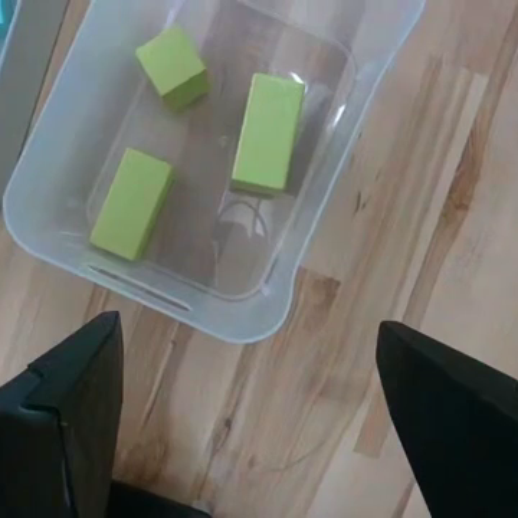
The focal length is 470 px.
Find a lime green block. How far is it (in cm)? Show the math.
Pixel: (170, 59)
Edges: (156, 38), (195, 98)
Size in the image = √((195 - 156)² + (98 - 38)²) = 72 px
Physical size ≈ 3.9 cm
Depth = focal length · physical size / size in the image = 470 · 3.9 / 72 = 25.5 cm
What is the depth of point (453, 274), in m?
0.294
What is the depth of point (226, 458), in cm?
29.5
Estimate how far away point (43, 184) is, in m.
0.243
